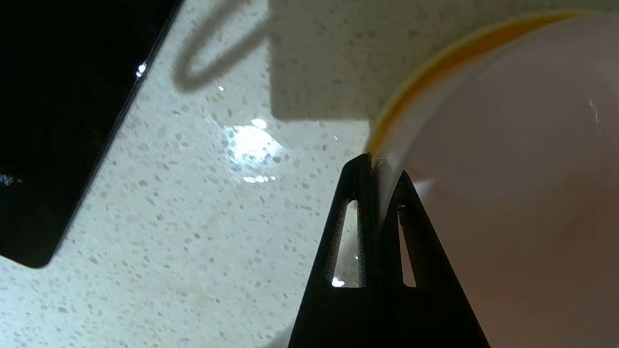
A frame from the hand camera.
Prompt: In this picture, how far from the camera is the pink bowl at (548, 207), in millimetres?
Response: ~178mm

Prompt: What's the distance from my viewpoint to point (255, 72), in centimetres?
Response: ~17.2cm

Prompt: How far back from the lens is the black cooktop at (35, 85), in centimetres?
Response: ~17.0cm

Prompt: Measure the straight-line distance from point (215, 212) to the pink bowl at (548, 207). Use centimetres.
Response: ~16.2cm

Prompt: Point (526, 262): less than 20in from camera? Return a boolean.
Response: true

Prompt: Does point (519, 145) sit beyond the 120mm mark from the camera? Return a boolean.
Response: true

